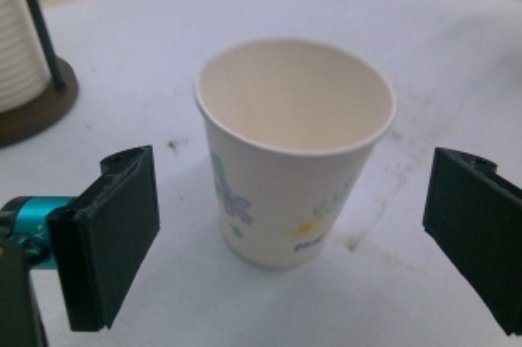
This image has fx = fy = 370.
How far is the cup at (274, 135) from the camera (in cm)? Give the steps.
Actual span: about 9.3 cm
Opposite edges: (221, 231), (325, 45)
Span in the image = sqrt((325 - 221)^2 + (231 - 45)^2) = 213 px
Depth = focal length * actual span / span in the image = 370 * 9.3 / 213 = 16.2 cm
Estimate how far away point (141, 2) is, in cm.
37.8
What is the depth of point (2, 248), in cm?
6.3
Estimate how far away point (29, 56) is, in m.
0.219
